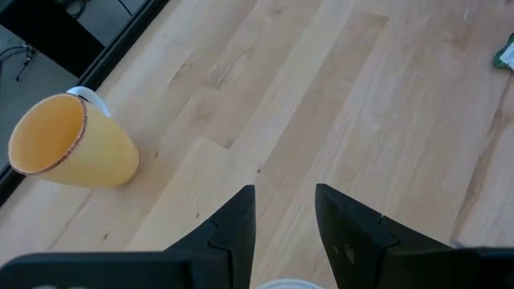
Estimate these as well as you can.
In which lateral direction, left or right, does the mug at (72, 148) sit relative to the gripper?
For the mug at (72, 148), it's left.

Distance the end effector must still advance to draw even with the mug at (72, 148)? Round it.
0.12 m or so.

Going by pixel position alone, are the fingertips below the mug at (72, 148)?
Yes.

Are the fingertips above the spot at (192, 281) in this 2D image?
Yes.

